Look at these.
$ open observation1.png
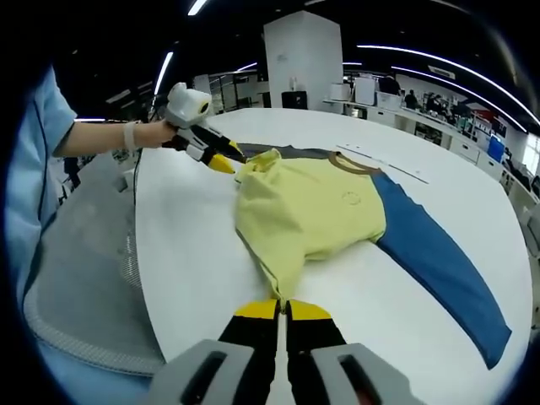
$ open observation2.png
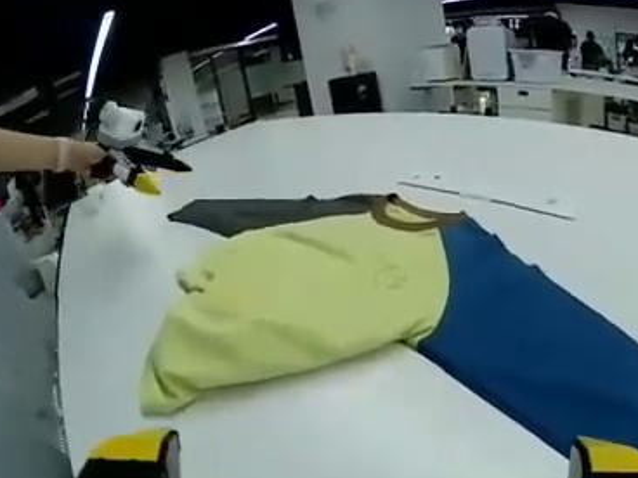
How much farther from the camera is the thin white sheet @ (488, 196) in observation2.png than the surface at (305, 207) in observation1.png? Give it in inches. 8.4
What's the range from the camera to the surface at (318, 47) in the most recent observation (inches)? 120.4
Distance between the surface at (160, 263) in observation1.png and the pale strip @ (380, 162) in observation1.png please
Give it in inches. 20.2
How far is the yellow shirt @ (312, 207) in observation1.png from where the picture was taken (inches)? 10.2
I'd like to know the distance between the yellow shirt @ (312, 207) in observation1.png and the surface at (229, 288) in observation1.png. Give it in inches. 6.3
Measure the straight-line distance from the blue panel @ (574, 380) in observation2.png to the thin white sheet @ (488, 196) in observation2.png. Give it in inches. 13.1
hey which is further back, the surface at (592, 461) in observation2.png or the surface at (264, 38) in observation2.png surface at (264, 38) in observation2.png
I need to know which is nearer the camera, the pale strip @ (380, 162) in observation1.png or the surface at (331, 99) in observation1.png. pale strip @ (380, 162) in observation1.png
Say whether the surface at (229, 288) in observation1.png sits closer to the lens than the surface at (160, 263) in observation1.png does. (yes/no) yes
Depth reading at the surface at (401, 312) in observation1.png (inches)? 5.1
